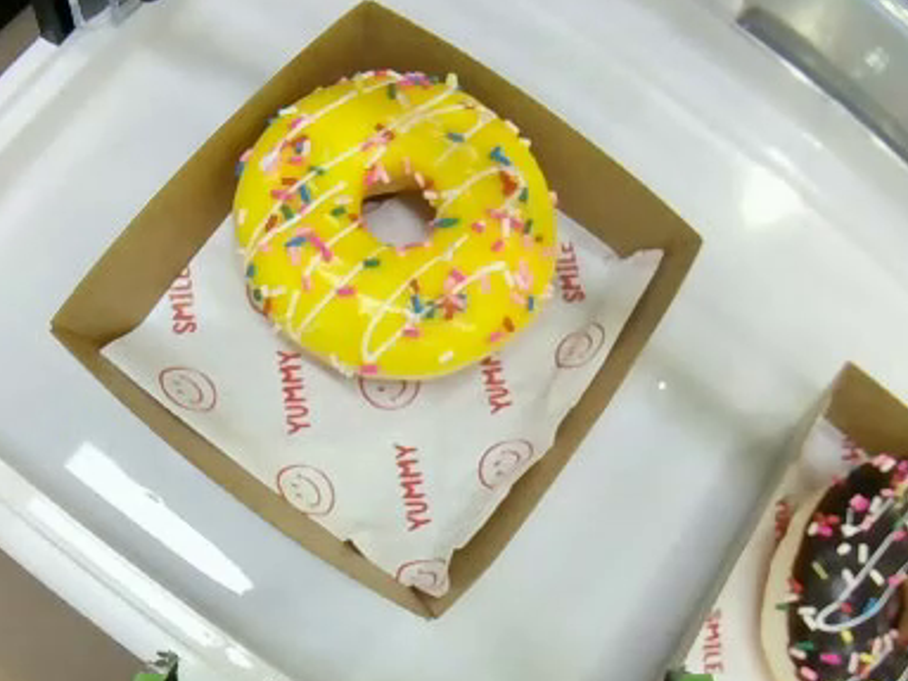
Of the yellow donut at column 432, row 307 and the box at column 368, row 36, the more compact one in real life is the yellow donut.
Left/right direction to push the box at column 368, row 36 to the chocolate donut at column 885, row 606: right.
Along the image's vertical axis, the box at column 368, row 36 is displaced from the yellow donut at column 432, row 307 in this direction: up.
Horizontal move in the image needed to bring the yellow donut at column 432, row 307 to the chocolate donut at column 885, row 606: right.
